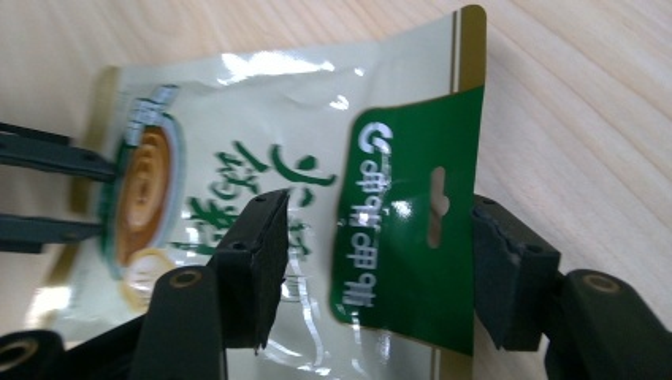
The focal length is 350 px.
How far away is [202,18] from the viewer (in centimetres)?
17.2

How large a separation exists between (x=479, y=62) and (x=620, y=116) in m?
0.05

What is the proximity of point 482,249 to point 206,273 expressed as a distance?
6.2 cm

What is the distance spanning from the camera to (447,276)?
0.321ft

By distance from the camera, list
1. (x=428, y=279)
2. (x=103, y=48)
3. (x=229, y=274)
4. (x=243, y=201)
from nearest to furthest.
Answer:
(x=229, y=274) < (x=428, y=279) < (x=243, y=201) < (x=103, y=48)

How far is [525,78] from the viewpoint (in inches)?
4.95

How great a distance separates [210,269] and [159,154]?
0.10 metres

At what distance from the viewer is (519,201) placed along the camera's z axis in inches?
4.66

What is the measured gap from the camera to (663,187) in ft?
0.35

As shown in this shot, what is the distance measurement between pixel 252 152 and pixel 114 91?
0.10 meters

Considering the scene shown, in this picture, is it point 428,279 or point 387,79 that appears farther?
point 387,79

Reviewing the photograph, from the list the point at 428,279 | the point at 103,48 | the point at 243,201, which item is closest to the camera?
the point at 428,279

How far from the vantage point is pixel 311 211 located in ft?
0.42

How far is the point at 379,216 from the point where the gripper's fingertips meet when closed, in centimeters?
0.8

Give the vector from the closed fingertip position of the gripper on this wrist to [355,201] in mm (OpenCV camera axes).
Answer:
(-2, -2, 9)

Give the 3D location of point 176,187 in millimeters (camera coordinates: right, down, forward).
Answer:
(-63, -1, 137)

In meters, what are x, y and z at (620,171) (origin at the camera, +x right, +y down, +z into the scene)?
(0.093, -0.006, 0.112)

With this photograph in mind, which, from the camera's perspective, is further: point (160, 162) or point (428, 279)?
point (160, 162)

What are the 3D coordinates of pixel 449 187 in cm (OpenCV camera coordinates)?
(3.4, -0.1, 10.2)

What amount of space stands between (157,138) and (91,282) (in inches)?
2.73

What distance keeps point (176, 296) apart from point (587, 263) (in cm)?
11.9

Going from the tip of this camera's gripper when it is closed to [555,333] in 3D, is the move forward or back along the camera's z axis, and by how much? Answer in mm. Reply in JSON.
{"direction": "back", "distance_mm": 46}

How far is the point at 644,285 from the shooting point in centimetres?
10.5

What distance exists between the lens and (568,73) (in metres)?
0.12

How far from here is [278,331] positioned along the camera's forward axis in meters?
0.11

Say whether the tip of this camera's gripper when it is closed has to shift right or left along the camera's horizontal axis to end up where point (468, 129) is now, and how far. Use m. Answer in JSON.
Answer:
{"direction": "right", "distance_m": 0.033}

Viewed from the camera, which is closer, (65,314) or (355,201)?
(355,201)
